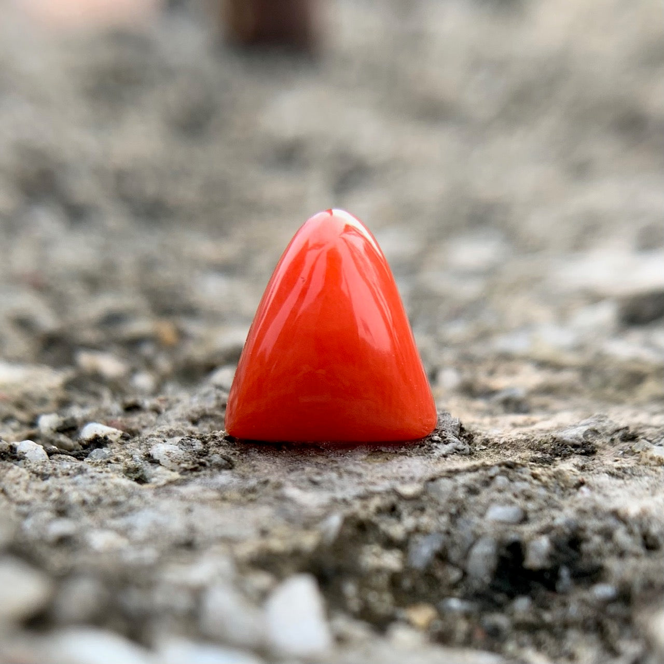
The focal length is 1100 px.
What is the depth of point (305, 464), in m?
0.056
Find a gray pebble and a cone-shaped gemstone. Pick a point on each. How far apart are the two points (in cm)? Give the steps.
Gray pebble: pixel (231, 618), depth ≈ 4.3 cm
Cone-shaped gemstone: pixel (331, 347), depth ≈ 5.7 cm
Offset across the image ≈ 1.1 cm
Depth offset = 5.7 − 4.3 = 1.4 cm
Total distance = √(offset across the image² + depth offset²) = √(1.1² + 1.4²) = 1.8 cm
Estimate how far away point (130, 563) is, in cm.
4.6
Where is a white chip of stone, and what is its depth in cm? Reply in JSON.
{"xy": [298, 619], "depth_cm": 4.4}
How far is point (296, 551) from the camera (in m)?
0.047
